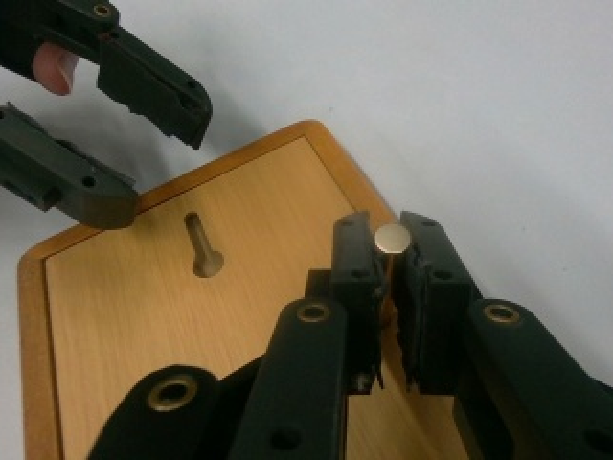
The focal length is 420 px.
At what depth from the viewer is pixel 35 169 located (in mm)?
115

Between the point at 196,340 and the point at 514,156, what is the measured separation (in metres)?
0.14

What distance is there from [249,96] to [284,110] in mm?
23

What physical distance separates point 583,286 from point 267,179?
11.4 centimetres

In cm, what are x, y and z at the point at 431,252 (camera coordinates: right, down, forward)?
(2.4, 0.4, 7.7)

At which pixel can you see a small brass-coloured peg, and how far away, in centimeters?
(391, 236), 8.2 centimeters

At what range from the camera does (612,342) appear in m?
0.12

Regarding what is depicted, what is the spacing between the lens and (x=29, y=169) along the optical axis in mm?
116

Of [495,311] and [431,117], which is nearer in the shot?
[495,311]

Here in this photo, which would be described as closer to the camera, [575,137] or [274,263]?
[274,263]

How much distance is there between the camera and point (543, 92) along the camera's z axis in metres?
0.17

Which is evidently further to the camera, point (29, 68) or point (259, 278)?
point (29, 68)

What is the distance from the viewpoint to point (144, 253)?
0.485 feet

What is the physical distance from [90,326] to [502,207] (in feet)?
0.48

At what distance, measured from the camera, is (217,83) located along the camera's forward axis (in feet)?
0.73

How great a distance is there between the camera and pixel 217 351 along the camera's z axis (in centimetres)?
10.8

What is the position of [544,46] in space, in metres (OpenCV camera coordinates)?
(0.114, -0.088, 0.189)

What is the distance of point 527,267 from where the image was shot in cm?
13.5
